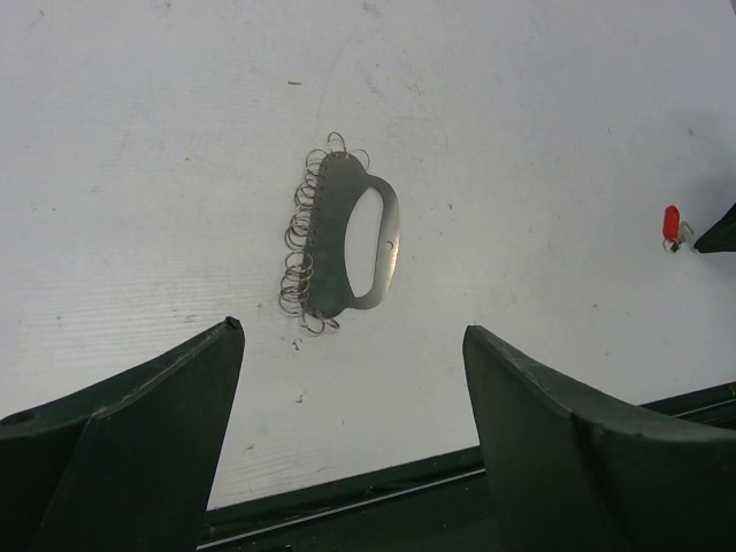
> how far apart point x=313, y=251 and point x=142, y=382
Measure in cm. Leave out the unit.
29
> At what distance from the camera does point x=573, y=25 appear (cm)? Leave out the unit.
56
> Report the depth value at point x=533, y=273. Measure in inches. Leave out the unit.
18
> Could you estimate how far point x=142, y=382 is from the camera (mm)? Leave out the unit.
94
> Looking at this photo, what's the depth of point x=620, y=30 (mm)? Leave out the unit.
583
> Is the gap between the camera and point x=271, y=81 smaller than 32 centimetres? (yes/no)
No.
